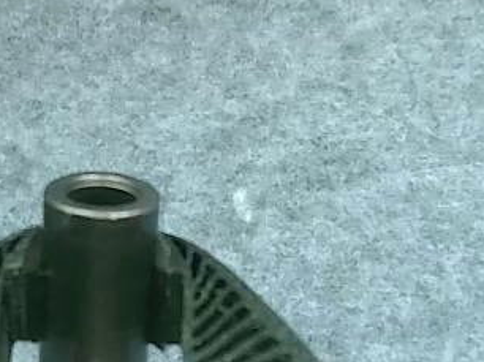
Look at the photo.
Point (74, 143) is 0.0 cm above the table.
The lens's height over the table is 20.2 cm.
